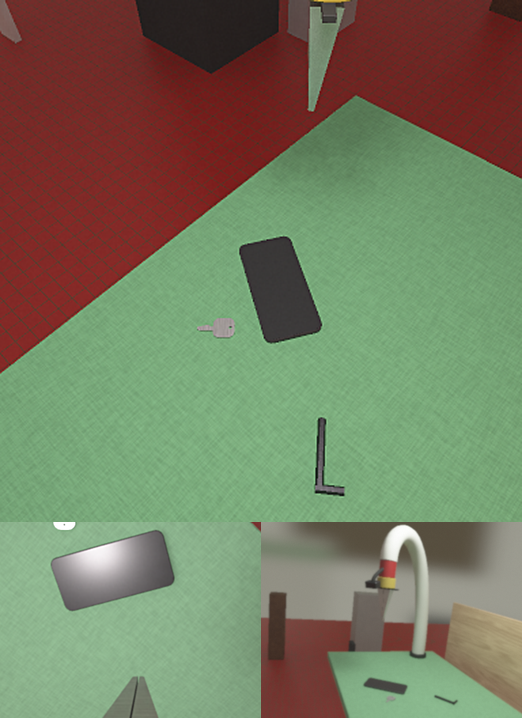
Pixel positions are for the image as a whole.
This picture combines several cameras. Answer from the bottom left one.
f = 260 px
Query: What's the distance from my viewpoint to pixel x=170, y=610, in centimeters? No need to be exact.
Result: 37
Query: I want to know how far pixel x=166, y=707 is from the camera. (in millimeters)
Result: 415
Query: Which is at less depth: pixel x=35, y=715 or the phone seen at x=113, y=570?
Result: phone seen at x=113, y=570
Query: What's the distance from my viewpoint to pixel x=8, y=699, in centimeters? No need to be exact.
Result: 45
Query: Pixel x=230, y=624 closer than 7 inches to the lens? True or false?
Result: false
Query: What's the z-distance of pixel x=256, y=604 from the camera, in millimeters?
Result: 352
